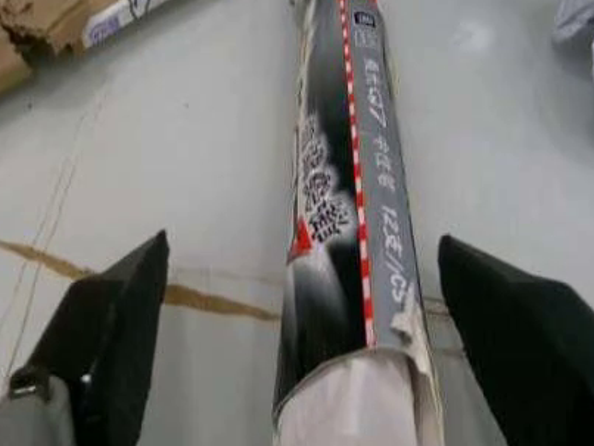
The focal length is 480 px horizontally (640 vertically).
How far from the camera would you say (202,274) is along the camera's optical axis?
12.8 centimetres

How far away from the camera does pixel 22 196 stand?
0.470ft

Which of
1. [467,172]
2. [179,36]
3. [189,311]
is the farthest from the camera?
[179,36]

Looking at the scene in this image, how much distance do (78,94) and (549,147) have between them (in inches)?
6.49

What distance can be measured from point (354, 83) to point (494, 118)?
0.191ft

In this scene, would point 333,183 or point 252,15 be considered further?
point 252,15

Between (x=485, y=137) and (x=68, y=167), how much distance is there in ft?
0.452

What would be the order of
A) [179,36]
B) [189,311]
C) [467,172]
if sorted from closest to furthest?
1. [189,311]
2. [467,172]
3. [179,36]

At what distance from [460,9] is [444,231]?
0.107 meters

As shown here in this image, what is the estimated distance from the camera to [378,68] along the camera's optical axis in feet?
0.483

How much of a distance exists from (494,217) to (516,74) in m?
0.064

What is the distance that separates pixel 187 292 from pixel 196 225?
18 mm

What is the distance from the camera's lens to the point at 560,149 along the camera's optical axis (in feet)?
0.531

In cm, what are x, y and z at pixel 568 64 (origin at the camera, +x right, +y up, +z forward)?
(10.2, 4.5, 19.1)

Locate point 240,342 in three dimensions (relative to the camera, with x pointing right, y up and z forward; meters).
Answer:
(-0.014, -0.022, 0.119)

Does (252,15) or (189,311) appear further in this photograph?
(252,15)

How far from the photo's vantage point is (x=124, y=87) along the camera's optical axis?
0.179 metres

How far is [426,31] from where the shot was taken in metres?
0.205

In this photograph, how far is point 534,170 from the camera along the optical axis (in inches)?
6.13

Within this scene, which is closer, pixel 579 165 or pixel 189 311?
pixel 189 311

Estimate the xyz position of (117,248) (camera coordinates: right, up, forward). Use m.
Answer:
(-0.051, -0.005, 0.132)

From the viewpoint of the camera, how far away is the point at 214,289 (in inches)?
4.94

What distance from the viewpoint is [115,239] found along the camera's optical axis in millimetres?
134
